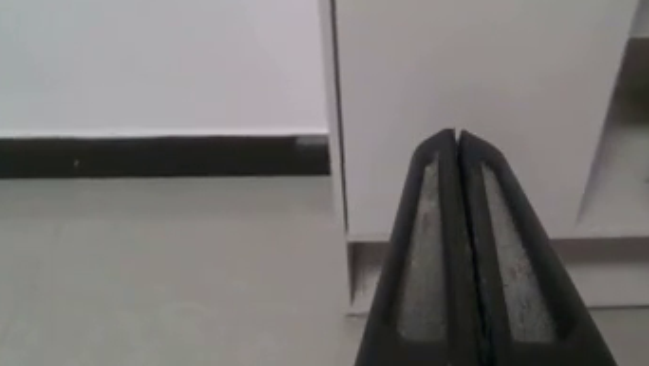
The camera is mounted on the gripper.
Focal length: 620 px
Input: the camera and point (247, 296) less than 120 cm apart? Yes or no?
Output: Yes
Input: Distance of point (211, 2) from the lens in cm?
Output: 66 cm or so.
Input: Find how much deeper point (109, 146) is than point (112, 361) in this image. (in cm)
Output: 14 cm more distance.
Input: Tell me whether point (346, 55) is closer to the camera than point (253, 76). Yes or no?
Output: Yes
